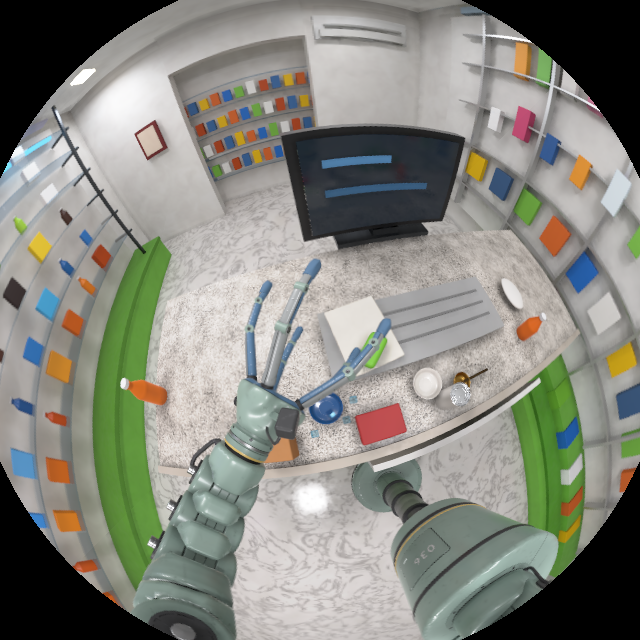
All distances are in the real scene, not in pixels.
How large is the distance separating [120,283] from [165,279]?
0.72 m

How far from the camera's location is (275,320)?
766 mm

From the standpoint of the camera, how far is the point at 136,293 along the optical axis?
70.93 inches

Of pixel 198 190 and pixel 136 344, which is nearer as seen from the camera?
pixel 136 344

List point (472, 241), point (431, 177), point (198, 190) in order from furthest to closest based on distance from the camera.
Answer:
1. point (198, 190)
2. point (472, 241)
3. point (431, 177)

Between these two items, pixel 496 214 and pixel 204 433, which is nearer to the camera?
pixel 204 433

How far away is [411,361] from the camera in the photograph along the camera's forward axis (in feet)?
1.99

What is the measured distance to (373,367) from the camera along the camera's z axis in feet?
1.90

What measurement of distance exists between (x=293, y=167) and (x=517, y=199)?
2.03 m

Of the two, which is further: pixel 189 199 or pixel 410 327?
pixel 189 199

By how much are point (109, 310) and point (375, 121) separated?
442.9 cm

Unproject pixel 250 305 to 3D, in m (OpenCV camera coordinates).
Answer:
(-0.278, -0.058, 0.812)

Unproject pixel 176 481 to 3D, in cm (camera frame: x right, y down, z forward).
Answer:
(-130.7, 147.1, 119.5)

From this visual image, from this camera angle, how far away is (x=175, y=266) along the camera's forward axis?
2.50 meters

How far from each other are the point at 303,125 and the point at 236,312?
3.40 meters

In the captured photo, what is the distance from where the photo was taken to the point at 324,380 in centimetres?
64.3

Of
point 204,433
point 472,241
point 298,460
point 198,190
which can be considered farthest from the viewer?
point 198,190

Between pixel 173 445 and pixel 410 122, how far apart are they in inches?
166.49

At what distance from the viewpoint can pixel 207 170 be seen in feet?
7.42

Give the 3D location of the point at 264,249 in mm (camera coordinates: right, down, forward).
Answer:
(-664, -843, 2366)

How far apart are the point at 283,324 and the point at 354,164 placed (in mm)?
653

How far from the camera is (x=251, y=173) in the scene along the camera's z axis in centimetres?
288.7

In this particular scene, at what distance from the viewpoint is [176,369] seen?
2.323 feet
